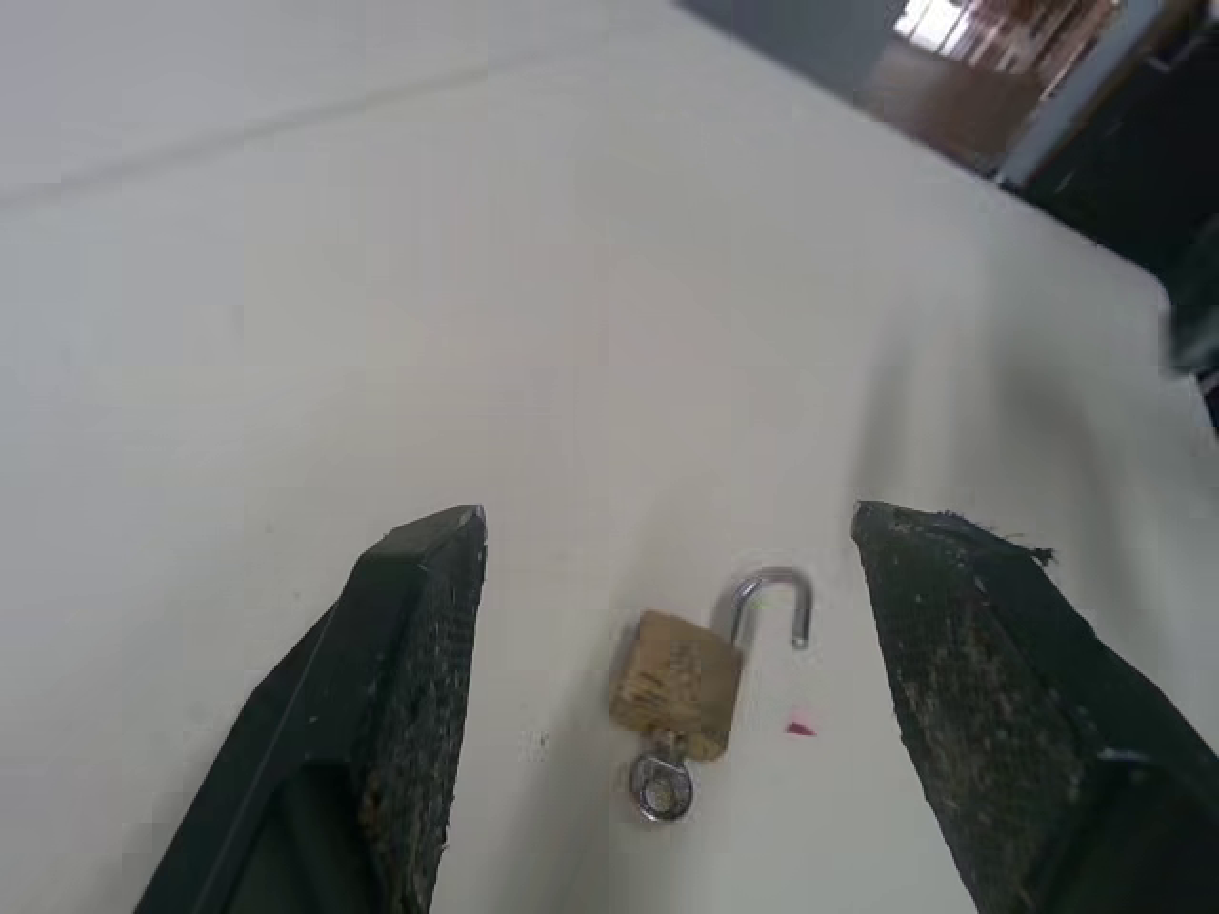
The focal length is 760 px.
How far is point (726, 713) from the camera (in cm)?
15.1
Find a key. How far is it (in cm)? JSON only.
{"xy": [659, 787], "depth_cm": 14.3}
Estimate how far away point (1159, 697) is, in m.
0.061
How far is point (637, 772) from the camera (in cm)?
14.3
